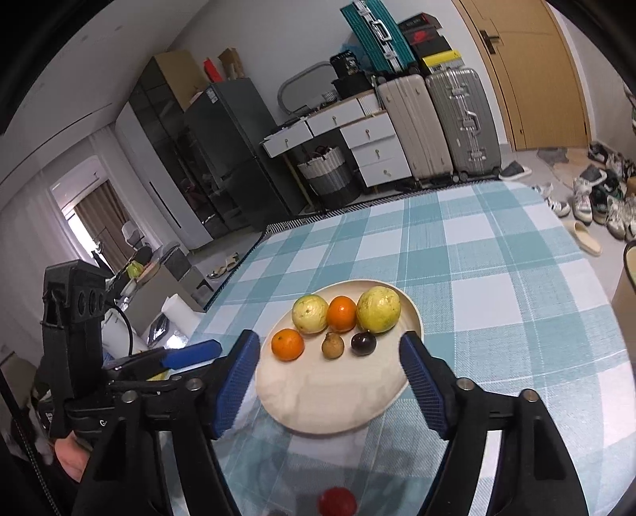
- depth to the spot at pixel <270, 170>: 198.8 cm
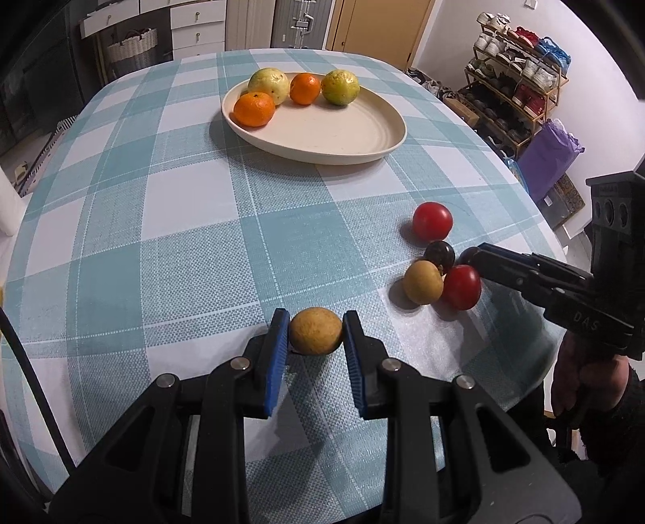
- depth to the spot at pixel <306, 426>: 11.5 cm
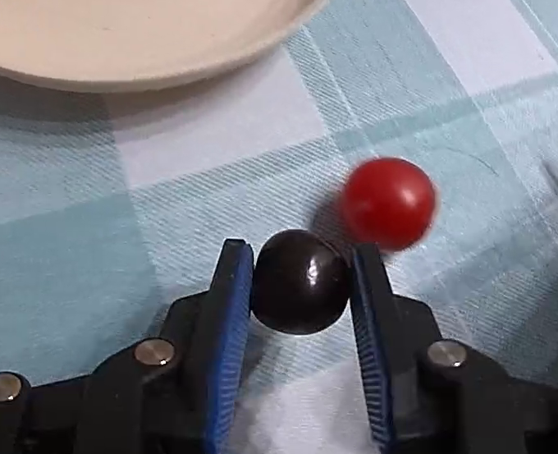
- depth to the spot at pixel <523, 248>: 20.4 cm
